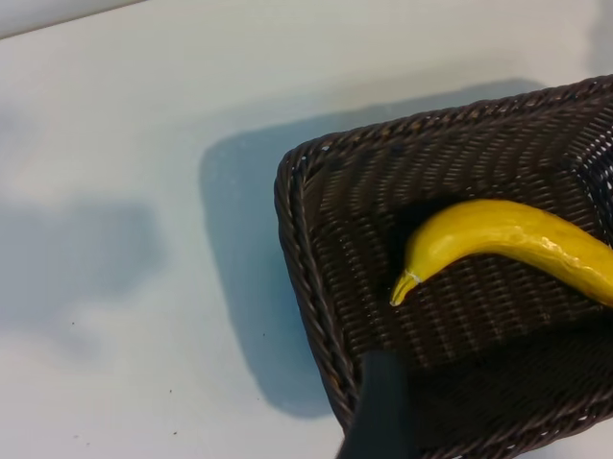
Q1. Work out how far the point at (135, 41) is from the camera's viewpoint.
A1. about 28.6 centimetres

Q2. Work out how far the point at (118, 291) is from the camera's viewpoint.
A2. about 24.6 centimetres

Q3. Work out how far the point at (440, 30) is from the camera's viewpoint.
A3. about 33.0 centimetres

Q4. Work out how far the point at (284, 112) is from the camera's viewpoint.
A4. about 29.0 centimetres

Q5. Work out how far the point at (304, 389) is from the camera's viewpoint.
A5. about 25.1 centimetres

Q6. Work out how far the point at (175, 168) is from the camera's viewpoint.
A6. about 26.9 centimetres

